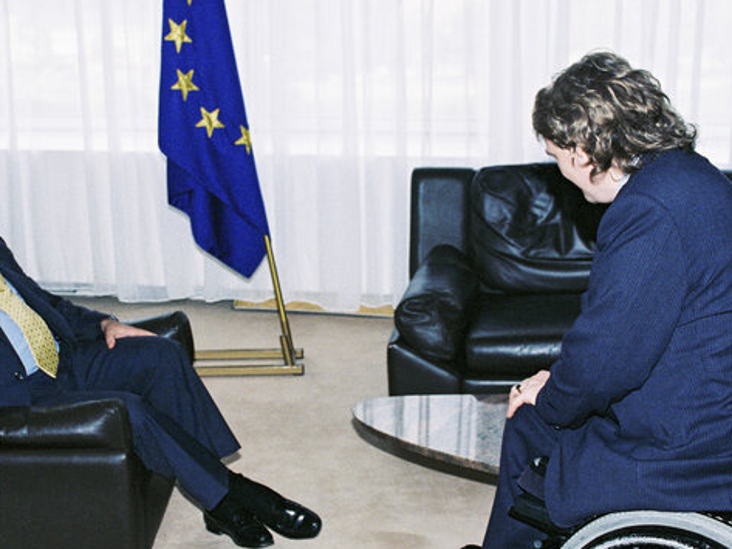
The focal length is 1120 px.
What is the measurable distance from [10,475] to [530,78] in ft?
9.22

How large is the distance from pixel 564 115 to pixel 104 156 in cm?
329

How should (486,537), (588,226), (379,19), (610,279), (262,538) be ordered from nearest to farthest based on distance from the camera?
(610,279), (486,537), (262,538), (588,226), (379,19)

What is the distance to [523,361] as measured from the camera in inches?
134

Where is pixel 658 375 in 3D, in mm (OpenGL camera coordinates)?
(484, -167, -1883)

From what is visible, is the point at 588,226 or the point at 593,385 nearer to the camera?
the point at 593,385

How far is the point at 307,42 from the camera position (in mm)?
4651

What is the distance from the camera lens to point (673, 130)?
76.1 inches

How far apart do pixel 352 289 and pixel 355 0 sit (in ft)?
3.93

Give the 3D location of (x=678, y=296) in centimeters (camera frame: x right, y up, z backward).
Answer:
(50, -3, -181)

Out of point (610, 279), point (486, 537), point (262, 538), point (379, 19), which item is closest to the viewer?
point (610, 279)

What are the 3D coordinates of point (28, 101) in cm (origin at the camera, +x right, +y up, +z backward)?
(-148, 76, -487)

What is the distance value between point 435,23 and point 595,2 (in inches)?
24.4

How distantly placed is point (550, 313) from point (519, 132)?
1239 mm

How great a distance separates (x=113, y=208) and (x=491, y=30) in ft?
5.85

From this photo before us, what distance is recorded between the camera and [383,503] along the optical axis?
10.2ft

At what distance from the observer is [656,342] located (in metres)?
1.83

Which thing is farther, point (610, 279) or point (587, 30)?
point (587, 30)

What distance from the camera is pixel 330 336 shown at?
4.58m

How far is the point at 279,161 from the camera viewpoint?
475 centimetres

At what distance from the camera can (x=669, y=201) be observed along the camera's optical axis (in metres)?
1.83

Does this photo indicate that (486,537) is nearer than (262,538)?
Yes

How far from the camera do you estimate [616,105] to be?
191cm
